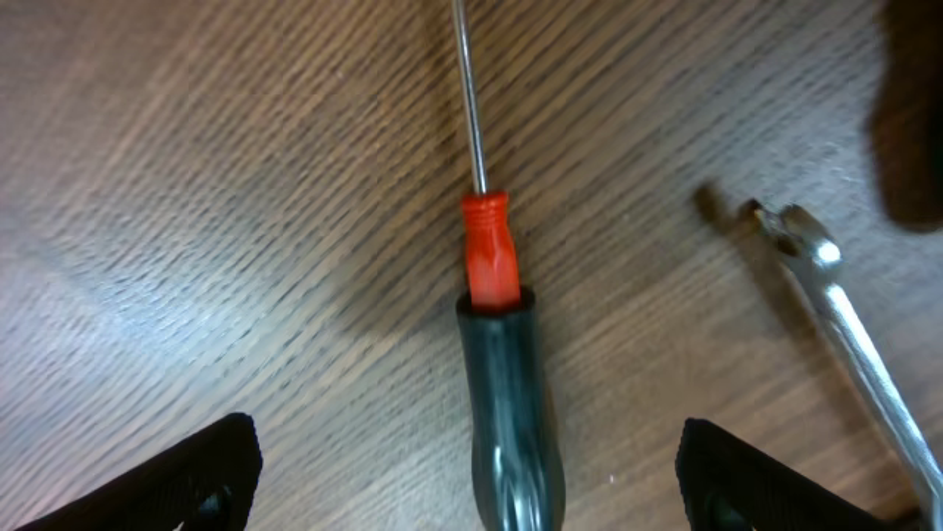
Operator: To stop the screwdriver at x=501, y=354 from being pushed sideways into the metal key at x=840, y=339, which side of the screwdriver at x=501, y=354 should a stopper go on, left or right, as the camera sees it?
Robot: right
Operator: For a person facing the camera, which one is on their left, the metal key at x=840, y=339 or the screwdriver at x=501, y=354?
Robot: the metal key
